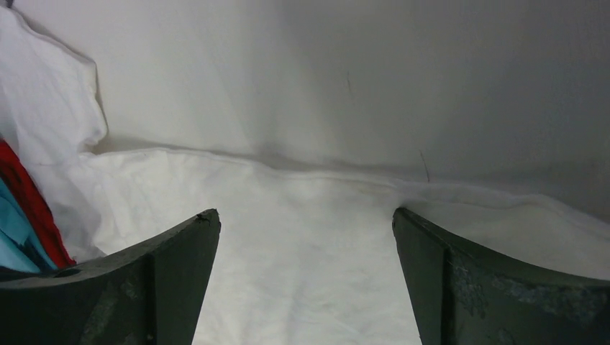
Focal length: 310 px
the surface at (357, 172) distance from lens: 15.5 cm
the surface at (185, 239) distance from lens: 10.8 cm
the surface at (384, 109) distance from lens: 13.4 cm
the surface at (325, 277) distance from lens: 20.5 cm
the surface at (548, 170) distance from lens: 11.4 cm
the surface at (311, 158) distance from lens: 16.6 cm
